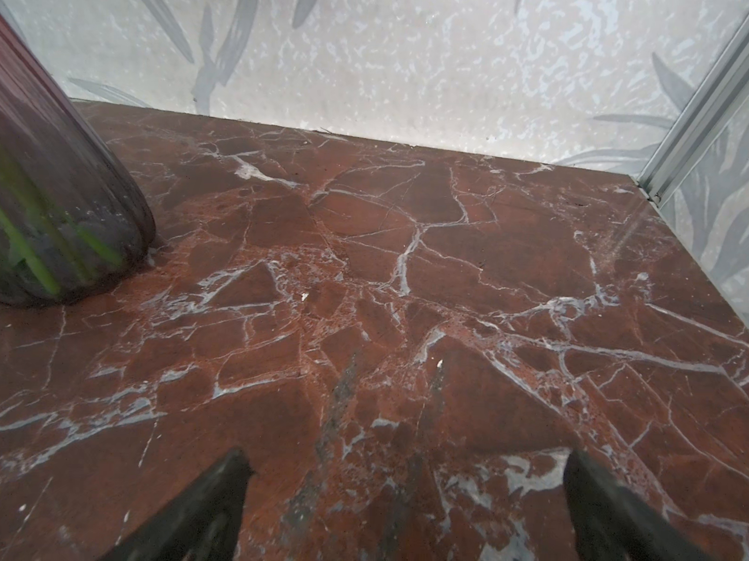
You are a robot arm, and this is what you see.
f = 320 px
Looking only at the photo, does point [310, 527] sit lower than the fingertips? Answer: Yes.
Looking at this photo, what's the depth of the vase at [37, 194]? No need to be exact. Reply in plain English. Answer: About 0.17 m from the camera.
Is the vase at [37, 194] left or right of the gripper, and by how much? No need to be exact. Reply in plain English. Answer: Something like 0.20 m to the left.
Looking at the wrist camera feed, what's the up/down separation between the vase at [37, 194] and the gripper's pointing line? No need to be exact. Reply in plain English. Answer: Just 0.05 m up.
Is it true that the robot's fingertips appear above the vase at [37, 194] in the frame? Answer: No.
